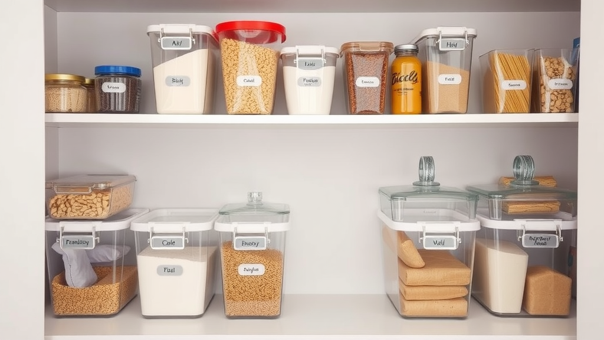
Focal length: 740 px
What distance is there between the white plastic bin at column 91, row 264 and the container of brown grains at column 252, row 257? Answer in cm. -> Roughly 33.4 centimetres.
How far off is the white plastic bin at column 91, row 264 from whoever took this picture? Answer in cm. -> About 147.6 centimetres from the camera.
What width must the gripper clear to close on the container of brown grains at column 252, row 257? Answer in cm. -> 11.9 centimetres
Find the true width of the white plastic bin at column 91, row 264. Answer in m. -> I'd put it at 0.188 metres.
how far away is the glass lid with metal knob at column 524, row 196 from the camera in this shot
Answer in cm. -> Depth: 143.2 centimetres.
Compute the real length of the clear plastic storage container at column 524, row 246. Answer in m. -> I make the clear plastic storage container at column 524, row 246 about 0.312 metres.
